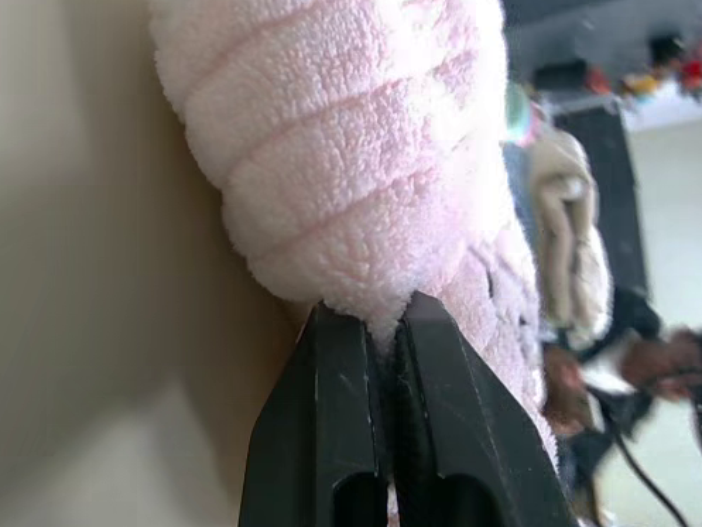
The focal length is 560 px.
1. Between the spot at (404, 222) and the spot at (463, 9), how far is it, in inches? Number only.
1.8
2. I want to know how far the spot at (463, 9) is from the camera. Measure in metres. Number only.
0.097
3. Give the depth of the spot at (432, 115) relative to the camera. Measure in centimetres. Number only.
8.1
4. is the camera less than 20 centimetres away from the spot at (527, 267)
yes
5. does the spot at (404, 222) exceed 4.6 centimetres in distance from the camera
yes
